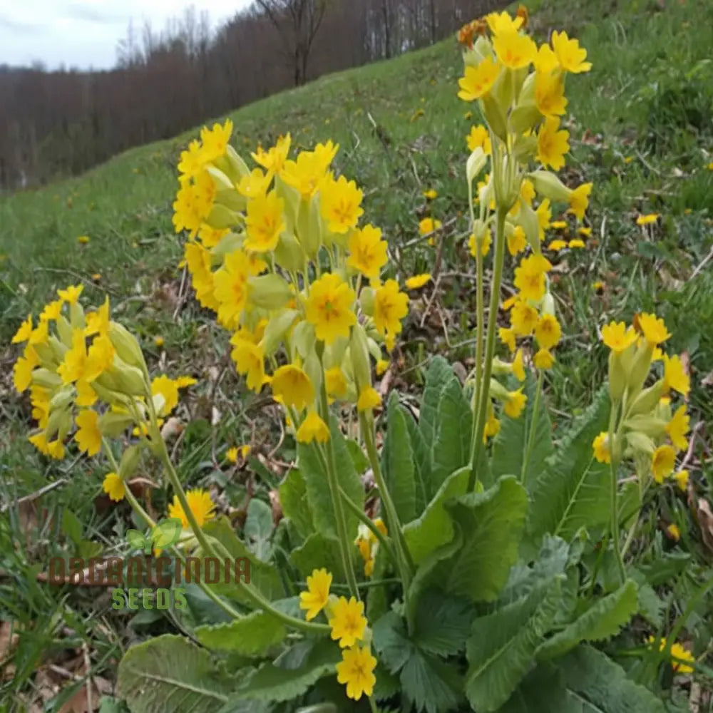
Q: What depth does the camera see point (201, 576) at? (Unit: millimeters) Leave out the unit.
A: 390
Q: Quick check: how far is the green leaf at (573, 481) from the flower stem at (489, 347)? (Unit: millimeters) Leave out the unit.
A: 106
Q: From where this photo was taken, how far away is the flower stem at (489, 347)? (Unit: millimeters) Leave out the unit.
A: 337
